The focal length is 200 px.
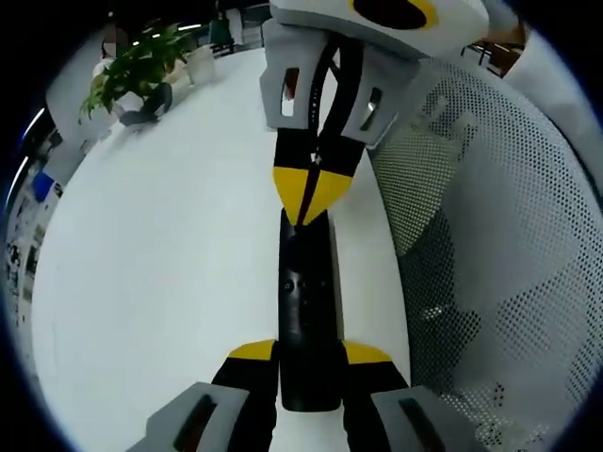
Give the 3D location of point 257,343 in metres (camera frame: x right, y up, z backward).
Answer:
(-0.029, -0.056, -0.097)

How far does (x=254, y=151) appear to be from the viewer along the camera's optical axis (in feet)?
0.764

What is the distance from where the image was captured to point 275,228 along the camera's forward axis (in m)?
0.182

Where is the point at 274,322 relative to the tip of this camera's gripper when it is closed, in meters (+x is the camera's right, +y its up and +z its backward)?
(-0.026, -0.014, -0.022)

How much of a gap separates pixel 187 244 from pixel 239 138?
0.553ft

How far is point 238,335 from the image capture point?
0.141 metres

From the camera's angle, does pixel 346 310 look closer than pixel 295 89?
No

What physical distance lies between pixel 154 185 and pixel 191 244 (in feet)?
0.469

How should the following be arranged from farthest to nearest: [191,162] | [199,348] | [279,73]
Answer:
[191,162], [199,348], [279,73]

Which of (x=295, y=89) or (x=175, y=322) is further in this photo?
(x=175, y=322)

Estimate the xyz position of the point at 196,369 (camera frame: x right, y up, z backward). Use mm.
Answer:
(-99, -112, -125)

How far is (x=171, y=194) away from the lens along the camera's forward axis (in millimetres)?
208

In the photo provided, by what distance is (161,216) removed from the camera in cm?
19.3

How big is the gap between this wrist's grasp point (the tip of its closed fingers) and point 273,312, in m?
0.038

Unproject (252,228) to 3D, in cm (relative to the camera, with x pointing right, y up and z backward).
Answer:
(-5.6, 1.2, -18.3)

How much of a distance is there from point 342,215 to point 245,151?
0.156 m

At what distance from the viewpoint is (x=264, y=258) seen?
6.69 inches

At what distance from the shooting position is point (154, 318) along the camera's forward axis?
0.142 m

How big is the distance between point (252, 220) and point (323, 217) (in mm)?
70

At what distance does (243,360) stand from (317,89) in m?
0.147

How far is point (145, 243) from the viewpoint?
0.178m

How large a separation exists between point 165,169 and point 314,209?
258mm

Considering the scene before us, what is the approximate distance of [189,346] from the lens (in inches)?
5.27

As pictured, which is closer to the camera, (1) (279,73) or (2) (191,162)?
(1) (279,73)

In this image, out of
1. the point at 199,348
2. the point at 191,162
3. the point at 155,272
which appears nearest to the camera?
the point at 199,348

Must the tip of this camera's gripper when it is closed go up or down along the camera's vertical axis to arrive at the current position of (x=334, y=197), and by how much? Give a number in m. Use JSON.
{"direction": "up", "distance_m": 0.081}

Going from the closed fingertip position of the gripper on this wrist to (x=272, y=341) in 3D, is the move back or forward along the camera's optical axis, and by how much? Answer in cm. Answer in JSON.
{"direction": "back", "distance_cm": 2.3}
